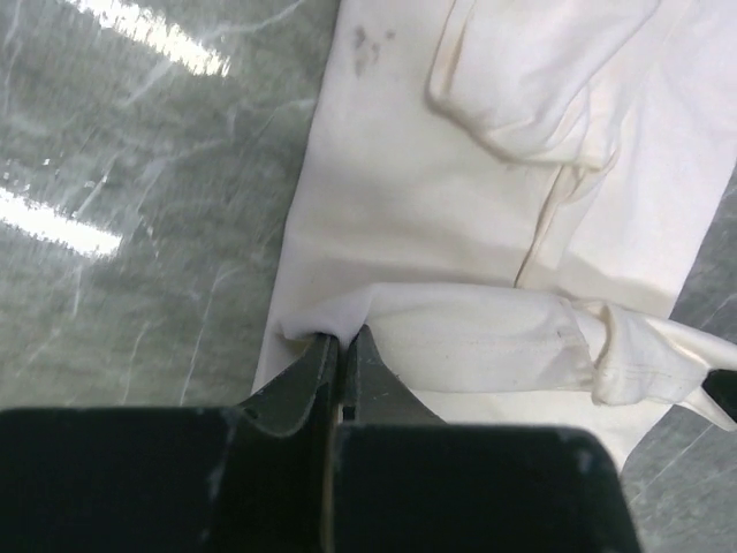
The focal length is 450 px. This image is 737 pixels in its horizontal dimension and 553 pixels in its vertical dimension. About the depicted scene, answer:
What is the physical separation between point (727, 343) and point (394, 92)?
0.696 feet

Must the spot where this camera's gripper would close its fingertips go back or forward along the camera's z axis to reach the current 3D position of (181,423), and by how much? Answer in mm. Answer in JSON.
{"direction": "back", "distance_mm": 116}

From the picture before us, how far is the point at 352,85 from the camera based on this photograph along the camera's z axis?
0.568ft

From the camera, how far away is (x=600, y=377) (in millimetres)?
194

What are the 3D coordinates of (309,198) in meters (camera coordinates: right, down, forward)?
(-0.023, -0.033, 0.182)

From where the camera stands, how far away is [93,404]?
7.21 inches

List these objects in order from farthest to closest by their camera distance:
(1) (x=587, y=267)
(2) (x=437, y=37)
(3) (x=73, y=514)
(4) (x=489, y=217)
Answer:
(1) (x=587, y=267), (4) (x=489, y=217), (2) (x=437, y=37), (3) (x=73, y=514)

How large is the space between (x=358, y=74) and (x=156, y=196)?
89 mm

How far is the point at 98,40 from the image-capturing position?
144 mm

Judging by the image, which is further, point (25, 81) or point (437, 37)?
point (437, 37)

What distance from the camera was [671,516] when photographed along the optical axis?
1.270 ft

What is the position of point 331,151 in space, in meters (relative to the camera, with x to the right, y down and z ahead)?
(-0.014, -0.051, 0.178)

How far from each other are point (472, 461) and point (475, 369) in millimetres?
146

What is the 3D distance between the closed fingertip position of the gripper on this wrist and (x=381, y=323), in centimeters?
1.2

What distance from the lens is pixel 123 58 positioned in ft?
0.486

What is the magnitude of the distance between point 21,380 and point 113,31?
132mm

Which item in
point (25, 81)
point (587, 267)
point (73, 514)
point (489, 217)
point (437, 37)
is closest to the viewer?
point (73, 514)

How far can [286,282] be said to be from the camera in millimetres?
192

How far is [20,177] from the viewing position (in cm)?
14.9

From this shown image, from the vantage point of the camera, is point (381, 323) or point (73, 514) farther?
point (381, 323)

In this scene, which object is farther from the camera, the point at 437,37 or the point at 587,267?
the point at 587,267

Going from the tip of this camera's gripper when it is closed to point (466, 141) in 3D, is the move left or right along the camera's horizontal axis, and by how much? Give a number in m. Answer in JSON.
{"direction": "right", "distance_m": 0.048}

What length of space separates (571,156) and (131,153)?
17.6 centimetres

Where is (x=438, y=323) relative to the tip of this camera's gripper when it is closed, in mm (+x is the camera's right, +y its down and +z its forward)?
(31, -2, 12)

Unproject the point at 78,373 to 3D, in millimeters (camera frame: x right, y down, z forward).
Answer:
(-114, 37, 177)

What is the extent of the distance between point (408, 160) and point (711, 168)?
0.607ft

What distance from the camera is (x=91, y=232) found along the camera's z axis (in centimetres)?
16.2
